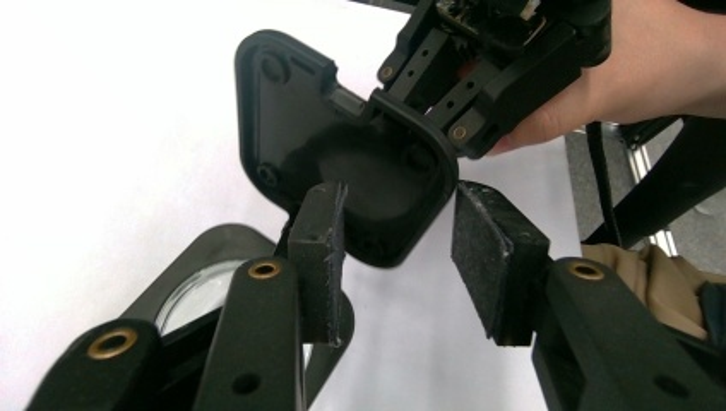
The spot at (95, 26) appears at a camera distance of 293 millimeters.
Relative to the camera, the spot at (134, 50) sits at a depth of 289 millimeters.
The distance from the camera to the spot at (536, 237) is 76 millimeters.
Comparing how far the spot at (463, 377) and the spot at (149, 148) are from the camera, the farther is the spot at (149, 148).
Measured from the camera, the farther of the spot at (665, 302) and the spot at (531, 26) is the spot at (665, 302).
